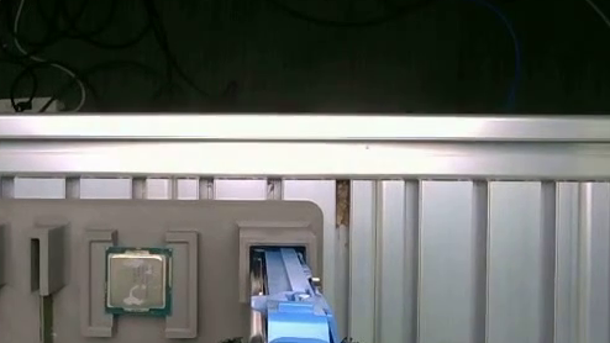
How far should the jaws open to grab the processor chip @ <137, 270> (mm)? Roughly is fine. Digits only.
35
